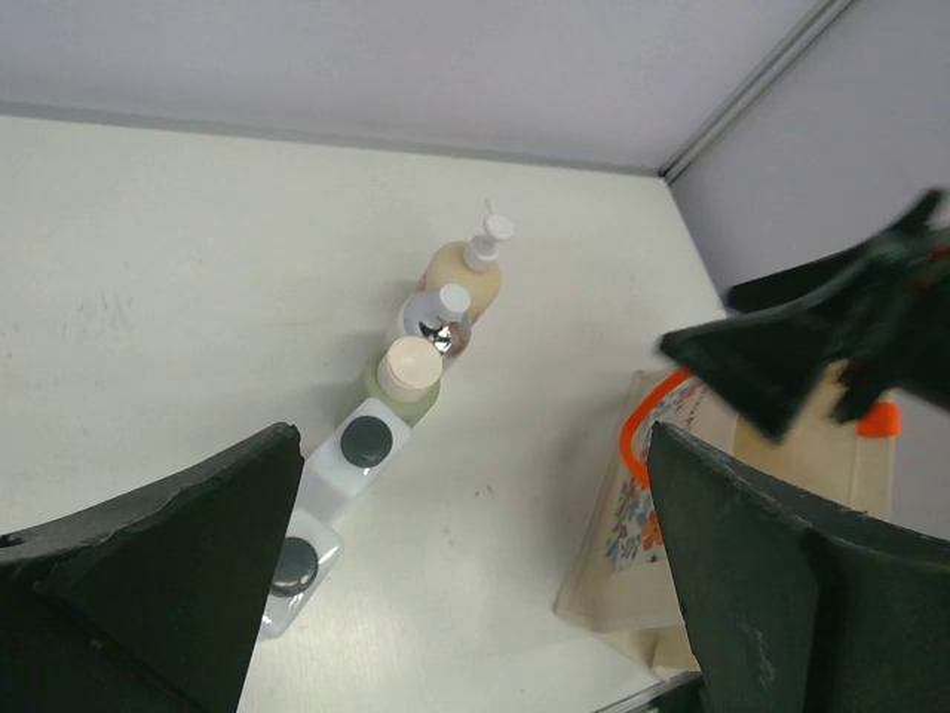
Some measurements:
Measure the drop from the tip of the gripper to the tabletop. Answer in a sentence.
To bring its tips level with the tabletop, the hand must descend 43.5cm.

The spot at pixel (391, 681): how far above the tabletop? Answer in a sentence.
Relative to the tabletop, the height of the spot at pixel (391, 681) is 0.0cm.

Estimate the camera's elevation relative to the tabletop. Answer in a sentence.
The lens's height over the tabletop is 56.5cm.

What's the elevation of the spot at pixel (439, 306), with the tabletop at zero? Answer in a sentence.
The spot at pixel (439, 306) is 15.6cm above the tabletop.

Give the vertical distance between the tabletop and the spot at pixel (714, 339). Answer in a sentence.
The spot at pixel (714, 339) is 37.8cm above the tabletop.

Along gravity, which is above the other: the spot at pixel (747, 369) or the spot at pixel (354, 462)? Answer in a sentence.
Of the spot at pixel (747, 369) and the spot at pixel (354, 462), the spot at pixel (747, 369) is higher.

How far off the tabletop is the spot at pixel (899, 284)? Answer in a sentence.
The spot at pixel (899, 284) is 45.9cm above the tabletop.

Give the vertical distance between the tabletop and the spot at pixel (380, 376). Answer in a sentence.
Measured up from the tabletop, the spot at pixel (380, 376) is at 13.6cm.

